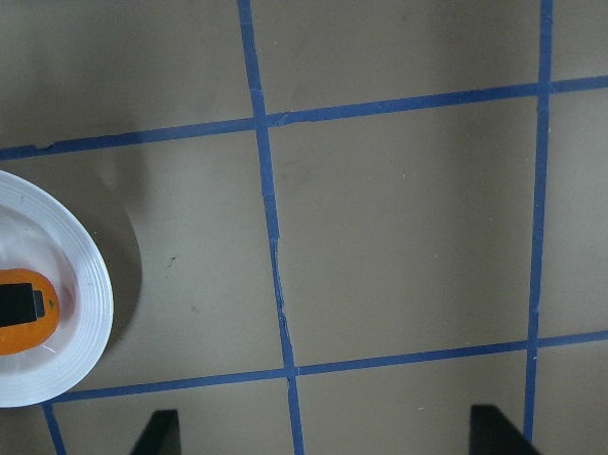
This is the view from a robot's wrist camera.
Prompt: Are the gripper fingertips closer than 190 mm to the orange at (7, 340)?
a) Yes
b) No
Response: b

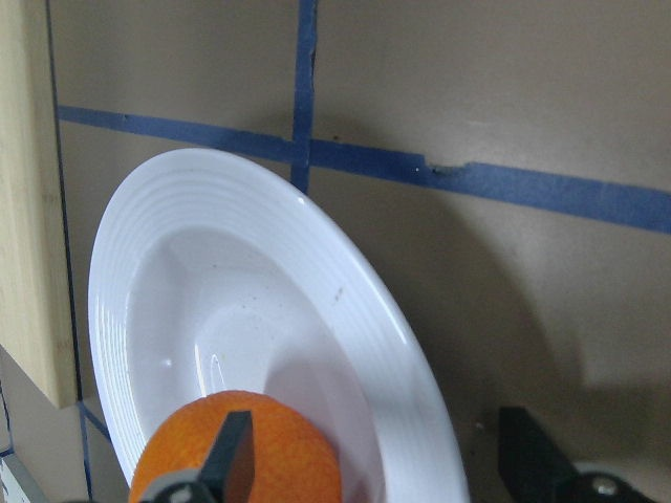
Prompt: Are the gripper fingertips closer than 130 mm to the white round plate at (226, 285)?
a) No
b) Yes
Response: b

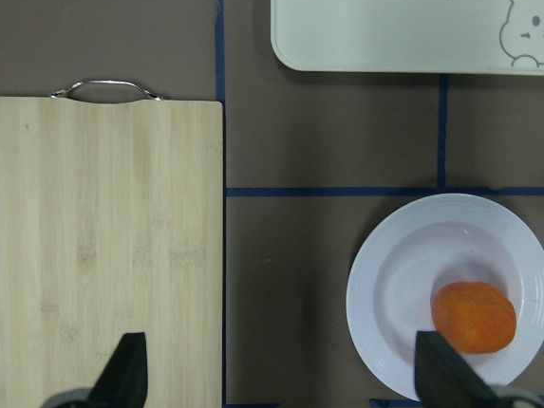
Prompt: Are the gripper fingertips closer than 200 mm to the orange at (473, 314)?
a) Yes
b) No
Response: b

